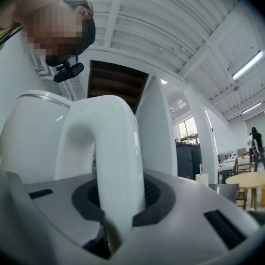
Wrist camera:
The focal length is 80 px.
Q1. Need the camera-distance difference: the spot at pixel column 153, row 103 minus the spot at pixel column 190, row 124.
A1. -8.1 feet

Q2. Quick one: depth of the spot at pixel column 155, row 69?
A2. 4.3 feet

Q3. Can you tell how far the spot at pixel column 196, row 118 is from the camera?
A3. 4.7 feet

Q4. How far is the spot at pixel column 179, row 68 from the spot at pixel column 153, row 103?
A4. 3.9 feet

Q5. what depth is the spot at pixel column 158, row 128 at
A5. 4.2 feet

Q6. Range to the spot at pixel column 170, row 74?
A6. 4.5 feet

